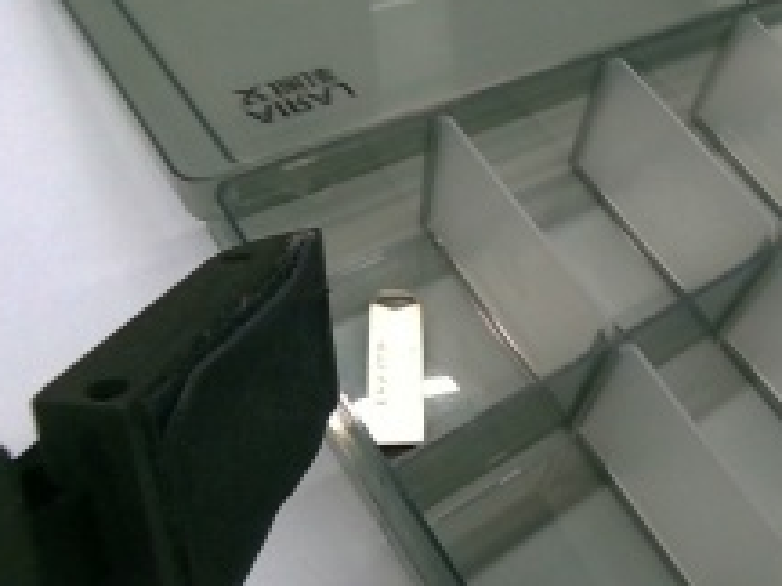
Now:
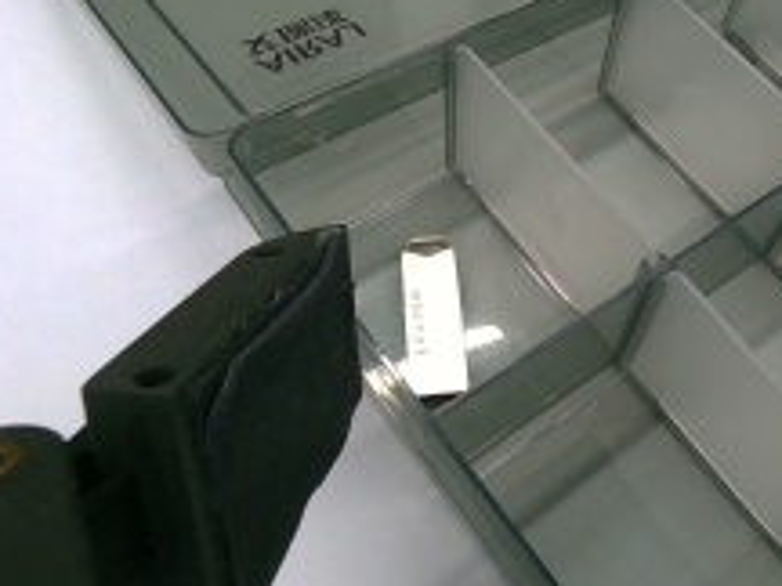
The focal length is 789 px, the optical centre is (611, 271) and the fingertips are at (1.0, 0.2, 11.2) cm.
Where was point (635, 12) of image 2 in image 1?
[609, 96]
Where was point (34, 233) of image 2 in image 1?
[9, 257]
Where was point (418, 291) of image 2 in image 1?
[382, 342]
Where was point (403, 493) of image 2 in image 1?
[352, 539]
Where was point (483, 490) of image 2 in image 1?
[432, 537]
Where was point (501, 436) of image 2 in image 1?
[452, 488]
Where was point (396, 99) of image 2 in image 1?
[379, 159]
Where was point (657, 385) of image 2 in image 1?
[604, 449]
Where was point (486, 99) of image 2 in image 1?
[464, 166]
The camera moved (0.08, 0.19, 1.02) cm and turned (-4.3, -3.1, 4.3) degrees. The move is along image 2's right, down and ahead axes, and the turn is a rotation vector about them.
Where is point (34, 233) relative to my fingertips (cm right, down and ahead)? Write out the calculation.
Match in image 1: (9, 257)
Lens distortion: small
Corrected for the turn = (9, 257) rotated by (4.3, 3.1, -4.3) degrees = (71, 241)
Parallax in x = 71 − 34 = 37 px
Pixels from centre = 71 − 611 = -540 px
Depth = (focal length × move right − pixels from centre × move ahead) / parallax = (789 × 0.08 − (-540) × 1.02) / 37 = (63.12 − (-550.8)) / 37 = 613.92 / 37 = 16.6 cm
Right of the camera ≈ -12.3 cm
Down from the camera ≈ -0.8 cm
From the fingertips = (right, down, depth) − fingertips = (-12.3, -0.8, 16.6) − (1.0, 0.2, 11.2) = (-13.3, -1.0, 5.4) cm
If I closed now, would that point be between the fingertips? no
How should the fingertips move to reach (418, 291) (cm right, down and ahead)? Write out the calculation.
Match in image 1: (382, 342)
Lens distortion: small
Corrected for the turn = (382, 342) rotated by (4.3, 3.1, -4.3) degrees = (432, 297)
Parallax in x = 432 − 418 = 14 px
Pixels from centre = 432 − 611 = -179 px
Depth = (focal length × move right − pixels from centre × move ahead) / parallax = (789 × 0.08 − (-179) × 1.02) / 14 = (63.12 − (-182.58)) / 14 = 245.7 / 14 = 17.6 cm
Right of the camera = (x − centre x) × depth / focal length = (418 − 611) × 17.6 / 789 = -4.3 cm
Down from the camera = (y − centre y) × depth / focal length = (291 − 271) × 17.6 / 789 = 0.4 cm
From the fingertips = (right, down, depth) − fingertips = (-4.3, 0.4, 17.6) − (1.0, 0.2, 11.2) = (-5.3, 0.2, 6.4) cm
If I closed now, would that point be between the fingertips? no
